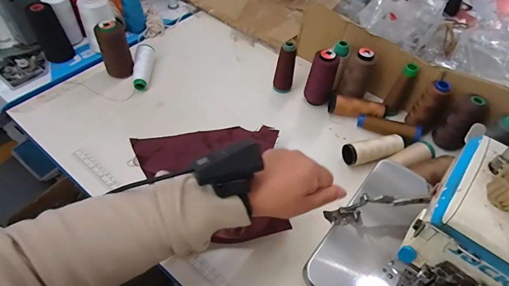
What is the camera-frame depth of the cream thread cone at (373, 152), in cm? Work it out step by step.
Edges: (342, 156), (404, 143)
Real span parallel to the image plane ≈ 11.3 cm
Apparent span = √((404 − 342)² + (156 − 143)²) = 63 px
Focal length ≈ 320 px
Distance from the camera = focal length × real span ÷ apparent span = 320 × 11.3 ÷ 63 = 57.4 cm
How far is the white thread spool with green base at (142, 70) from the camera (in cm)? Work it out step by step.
Edges: (148, 44), (137, 90)
Real span parallel to the image plane ≈ 9.8 cm
Apparent span = √((148 − 137)² + (90 − 44)²) = 47 px
Distance from the camera = focal length × real span ÷ apparent span = 320 × 9.8 ÷ 47 = 66.7 cm
